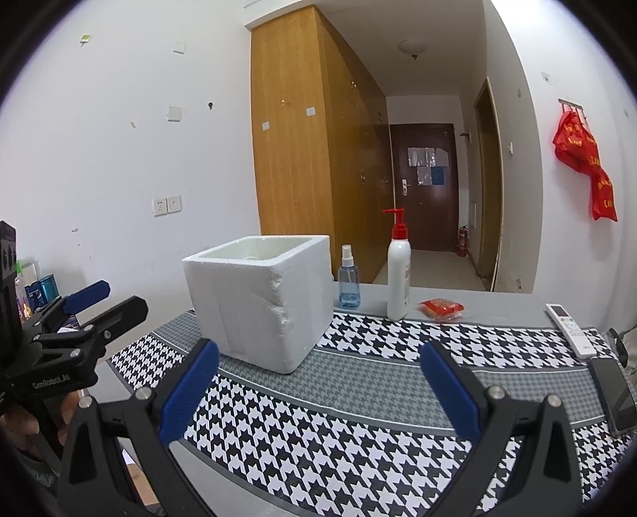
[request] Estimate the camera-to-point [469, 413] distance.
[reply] 5.9 cm
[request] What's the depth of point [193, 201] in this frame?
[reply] 120.6 cm
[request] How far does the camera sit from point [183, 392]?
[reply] 7.1 cm
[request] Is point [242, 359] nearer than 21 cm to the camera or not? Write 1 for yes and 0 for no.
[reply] 0
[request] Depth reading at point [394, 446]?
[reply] 18.9 cm
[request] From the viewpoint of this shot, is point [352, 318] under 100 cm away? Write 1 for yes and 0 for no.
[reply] 1
